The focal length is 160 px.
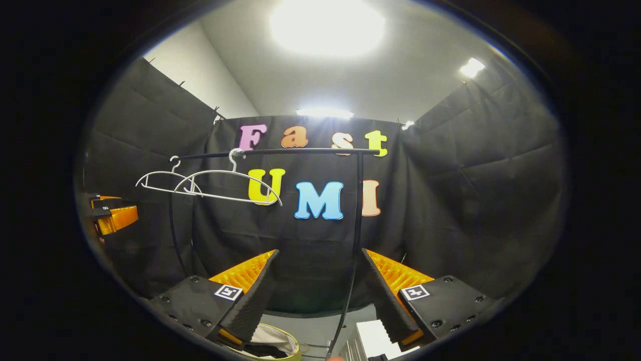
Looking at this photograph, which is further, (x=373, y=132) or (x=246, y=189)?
(x=373, y=132)

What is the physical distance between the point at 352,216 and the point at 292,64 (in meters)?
2.42

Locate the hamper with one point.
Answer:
(280,346)

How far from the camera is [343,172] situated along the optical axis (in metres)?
1.18

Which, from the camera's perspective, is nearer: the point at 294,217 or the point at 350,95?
the point at 294,217

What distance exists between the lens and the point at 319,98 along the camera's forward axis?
99.04 inches

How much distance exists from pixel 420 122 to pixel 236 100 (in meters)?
2.81

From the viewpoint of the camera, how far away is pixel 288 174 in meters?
1.18

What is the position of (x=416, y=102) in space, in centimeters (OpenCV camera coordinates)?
(170.2, -168.2, 216.5)

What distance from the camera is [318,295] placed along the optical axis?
91.8cm

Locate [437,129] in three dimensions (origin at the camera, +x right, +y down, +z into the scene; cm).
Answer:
(72.9, -39.4, 76.3)

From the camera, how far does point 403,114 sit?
8.576 feet

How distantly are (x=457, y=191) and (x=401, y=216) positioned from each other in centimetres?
51.1

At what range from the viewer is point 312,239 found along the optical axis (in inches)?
40.55

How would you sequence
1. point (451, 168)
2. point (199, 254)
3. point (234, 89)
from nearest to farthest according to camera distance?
point (451, 168)
point (199, 254)
point (234, 89)

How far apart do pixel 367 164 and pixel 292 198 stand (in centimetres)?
63.6

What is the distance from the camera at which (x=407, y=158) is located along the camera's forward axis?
1.12m

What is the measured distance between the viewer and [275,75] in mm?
1905
